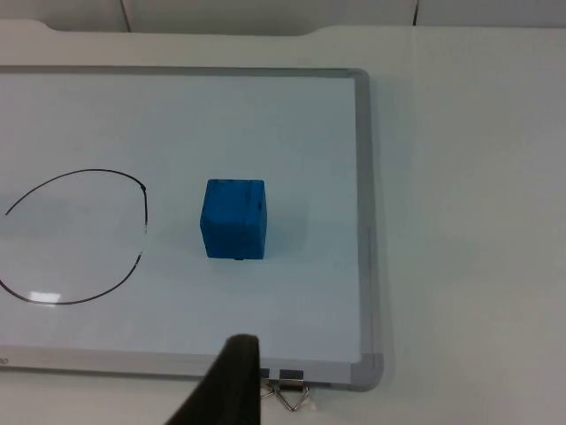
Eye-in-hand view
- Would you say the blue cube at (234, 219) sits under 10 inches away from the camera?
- no
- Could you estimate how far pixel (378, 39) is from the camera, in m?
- Approximately 0.686 metres.
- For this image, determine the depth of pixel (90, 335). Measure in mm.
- Roughly 430 millimetres from the viewpoint.
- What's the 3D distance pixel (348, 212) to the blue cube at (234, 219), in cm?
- It comes to 12.1 centimetres.
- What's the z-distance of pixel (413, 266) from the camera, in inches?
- Around 18.2 inches.
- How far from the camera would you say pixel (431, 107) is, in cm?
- 59.6 centimetres from the camera.
